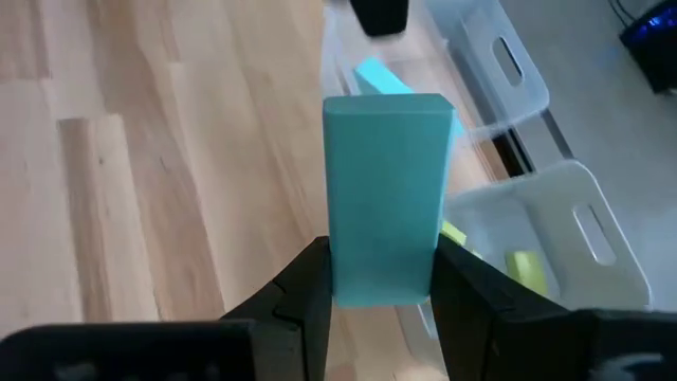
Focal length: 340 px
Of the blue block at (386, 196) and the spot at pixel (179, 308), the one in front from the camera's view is the blue block at (386, 196).
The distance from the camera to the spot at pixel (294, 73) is 34.8 centimeters.
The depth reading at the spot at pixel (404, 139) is 7.9 centimeters.
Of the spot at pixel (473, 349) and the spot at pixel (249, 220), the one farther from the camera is the spot at pixel (249, 220).
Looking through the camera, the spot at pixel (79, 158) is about 26.2 centimeters away.
